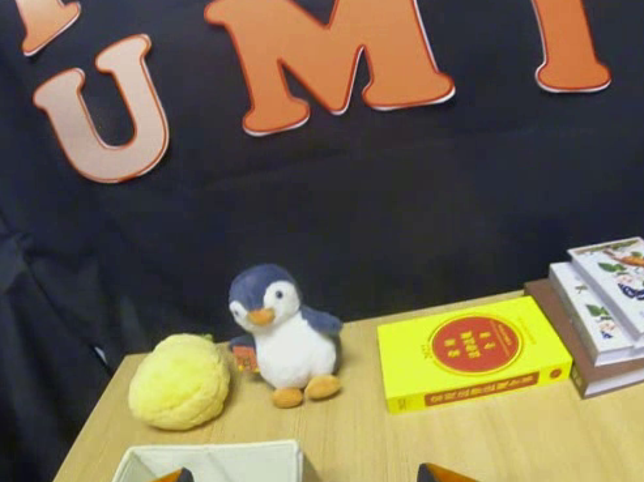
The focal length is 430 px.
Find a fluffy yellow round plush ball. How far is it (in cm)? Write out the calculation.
Location: (178, 382)
Opposite edges: (135, 372), (229, 392)
Apparent span = √((229 − 135)² + (392 − 372)²) = 96 px
Actual span ≈ 14.2 cm
Distance from the camera = focal length × actual span / apparent span = 430 × 14.2 / 96 = 63.6 cm
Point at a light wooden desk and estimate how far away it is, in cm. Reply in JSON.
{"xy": [627, 455], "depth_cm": 37.1}
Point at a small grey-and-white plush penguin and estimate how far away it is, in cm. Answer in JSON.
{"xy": [288, 337], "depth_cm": 59.5}
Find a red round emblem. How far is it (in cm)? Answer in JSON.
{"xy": [474, 352], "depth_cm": 56.9}
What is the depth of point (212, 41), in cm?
59.8
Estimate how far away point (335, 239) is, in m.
0.81
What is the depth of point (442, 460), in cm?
46.5
